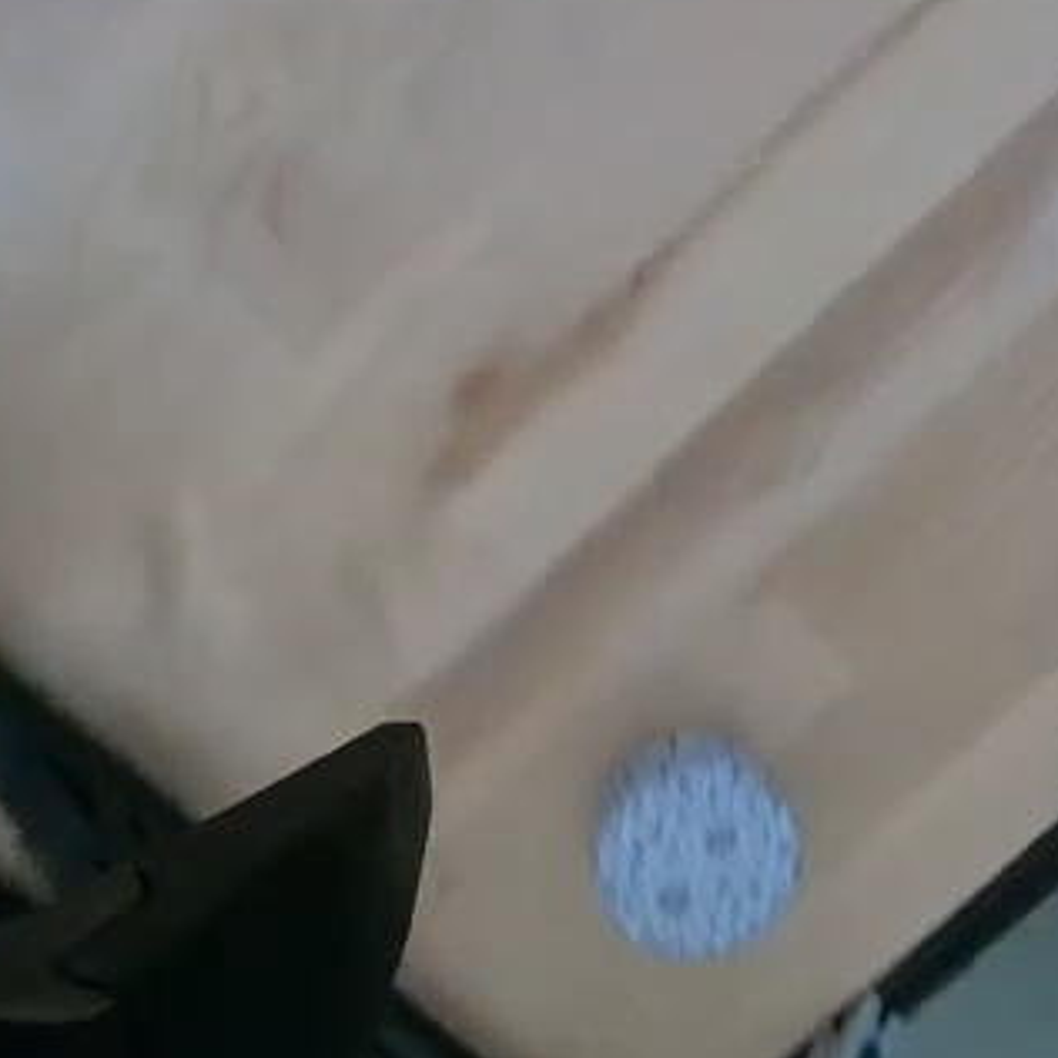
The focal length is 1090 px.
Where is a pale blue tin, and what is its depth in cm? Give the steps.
Location: (694, 852)
Edge pixels: (594, 847), (801, 847)
Span in the image = 801 - 594 = 207 px
Real span ~ 6.3 cm
Distance from the camera = focal length * real span / span in the image = 1090 * 6.3 / 207 = 33.2 cm
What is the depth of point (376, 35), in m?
0.296
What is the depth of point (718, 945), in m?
0.327
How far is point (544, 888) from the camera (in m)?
0.363
